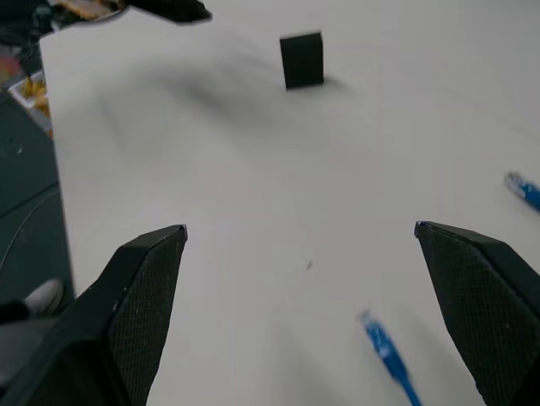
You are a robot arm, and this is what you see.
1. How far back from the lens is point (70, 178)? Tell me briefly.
Estimated at 33.6 cm.
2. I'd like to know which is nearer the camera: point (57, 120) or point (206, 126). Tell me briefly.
Pretty sure it's point (206, 126).
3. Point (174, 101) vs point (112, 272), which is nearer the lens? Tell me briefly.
Closer: point (112, 272)
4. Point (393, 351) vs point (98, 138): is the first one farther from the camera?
no
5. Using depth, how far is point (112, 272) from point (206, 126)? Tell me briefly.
Roughly 29.6 cm.
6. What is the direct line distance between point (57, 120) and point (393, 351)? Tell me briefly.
~43.7 cm
